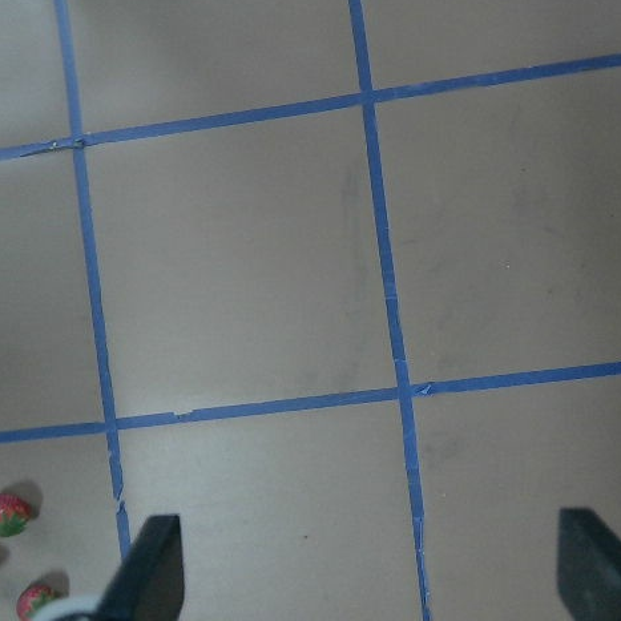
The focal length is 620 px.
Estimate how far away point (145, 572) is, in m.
0.119
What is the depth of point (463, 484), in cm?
49.5
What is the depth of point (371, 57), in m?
0.489
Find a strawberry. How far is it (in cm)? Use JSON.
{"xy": [8, 515], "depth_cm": 50.0}
